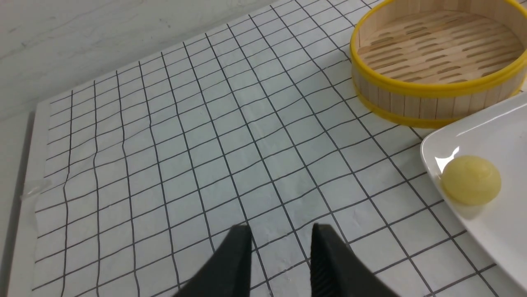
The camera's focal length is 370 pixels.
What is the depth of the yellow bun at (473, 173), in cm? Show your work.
Physical size ~ 5.4 cm
Edges: (463, 203), (480, 157)
Apparent size = sqrt((480 - 463)**2 + (203 - 157)**2) = 49 px
Depth = focal length * physical size / apparent size = 370 * 5.4 / 49 = 40.8 cm
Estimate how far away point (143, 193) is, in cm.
54.6
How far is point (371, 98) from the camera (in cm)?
50.5
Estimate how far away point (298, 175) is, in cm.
49.3
